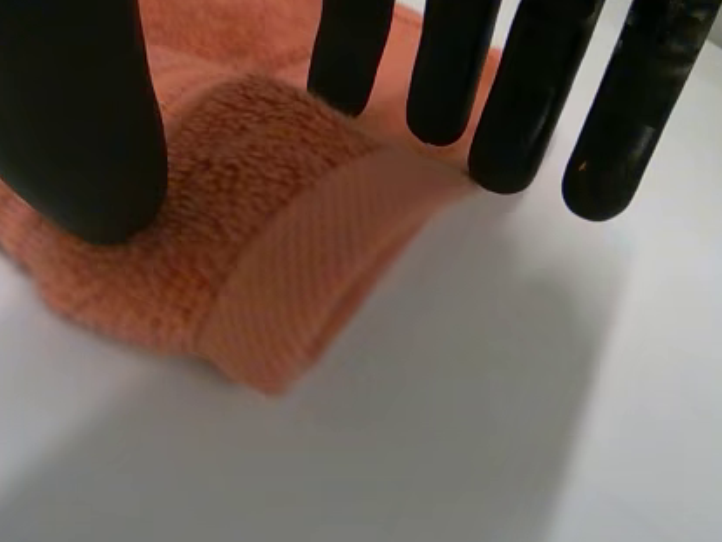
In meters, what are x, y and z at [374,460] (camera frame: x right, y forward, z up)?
(0.003, 0.136, -0.037)

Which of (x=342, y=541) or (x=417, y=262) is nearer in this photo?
(x=342, y=541)

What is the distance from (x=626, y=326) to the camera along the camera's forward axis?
189mm

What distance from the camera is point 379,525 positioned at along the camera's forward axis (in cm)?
13.0

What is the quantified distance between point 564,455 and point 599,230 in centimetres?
8.5

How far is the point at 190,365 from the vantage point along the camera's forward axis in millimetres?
134

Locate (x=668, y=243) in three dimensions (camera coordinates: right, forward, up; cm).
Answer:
(10.4, 22.9, 0.9)

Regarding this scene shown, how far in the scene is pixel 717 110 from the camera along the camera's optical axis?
1.251ft

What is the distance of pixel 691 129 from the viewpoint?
0.331 meters

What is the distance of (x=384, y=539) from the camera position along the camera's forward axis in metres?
0.128

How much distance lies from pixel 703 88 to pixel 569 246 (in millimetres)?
273

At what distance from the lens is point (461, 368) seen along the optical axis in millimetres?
158

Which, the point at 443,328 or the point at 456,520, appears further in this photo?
the point at 443,328

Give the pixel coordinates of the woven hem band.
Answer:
[318,260]

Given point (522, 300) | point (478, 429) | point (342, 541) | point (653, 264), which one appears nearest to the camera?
point (342, 541)

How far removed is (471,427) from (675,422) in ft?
0.198

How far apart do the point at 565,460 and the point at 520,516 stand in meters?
0.019

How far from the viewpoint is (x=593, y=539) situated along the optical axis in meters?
0.145
